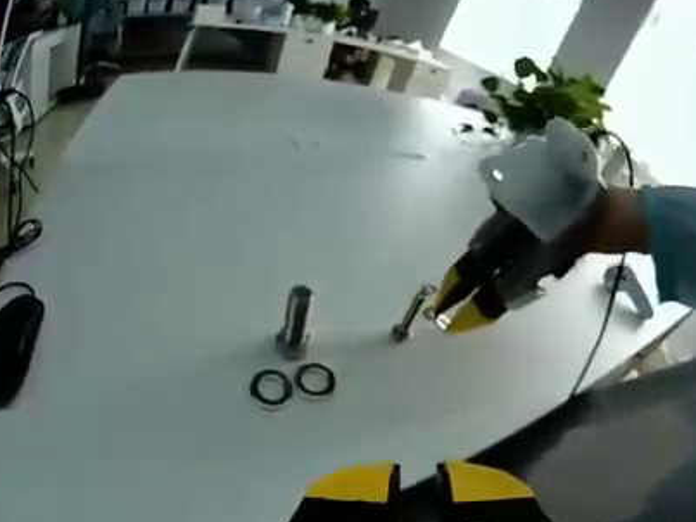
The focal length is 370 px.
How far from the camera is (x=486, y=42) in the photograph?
3573 millimetres

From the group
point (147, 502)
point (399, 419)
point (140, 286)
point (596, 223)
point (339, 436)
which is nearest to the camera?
point (147, 502)

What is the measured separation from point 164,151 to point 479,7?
4.568 m

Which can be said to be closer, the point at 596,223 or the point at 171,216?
the point at 596,223

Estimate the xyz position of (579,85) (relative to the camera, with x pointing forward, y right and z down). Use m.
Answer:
(0.863, 0.670, -0.565)

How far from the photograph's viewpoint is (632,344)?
0.456 metres

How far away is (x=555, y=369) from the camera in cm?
37.4

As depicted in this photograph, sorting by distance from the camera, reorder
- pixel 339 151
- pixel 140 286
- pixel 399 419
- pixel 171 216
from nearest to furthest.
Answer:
pixel 399 419 < pixel 140 286 < pixel 171 216 < pixel 339 151

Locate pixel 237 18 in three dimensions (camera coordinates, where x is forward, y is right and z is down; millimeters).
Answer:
(2666, -1077, -2180)

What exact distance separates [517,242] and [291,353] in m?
0.217

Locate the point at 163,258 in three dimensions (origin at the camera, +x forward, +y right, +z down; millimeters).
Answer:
(369, -205, -8)

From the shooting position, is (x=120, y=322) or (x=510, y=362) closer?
(x=120, y=322)

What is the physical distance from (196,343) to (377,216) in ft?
1.056

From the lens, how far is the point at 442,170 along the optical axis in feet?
2.502

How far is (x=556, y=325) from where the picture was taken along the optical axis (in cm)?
44.2

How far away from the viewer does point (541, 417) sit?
31.6 centimetres

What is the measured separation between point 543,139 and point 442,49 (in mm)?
4892

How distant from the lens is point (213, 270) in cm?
37.3

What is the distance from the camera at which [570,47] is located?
2.487m

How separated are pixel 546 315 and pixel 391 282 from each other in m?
0.232

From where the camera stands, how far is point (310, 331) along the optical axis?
0.342m

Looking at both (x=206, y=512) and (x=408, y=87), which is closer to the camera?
(x=206, y=512)

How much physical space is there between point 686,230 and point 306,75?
328.8 centimetres
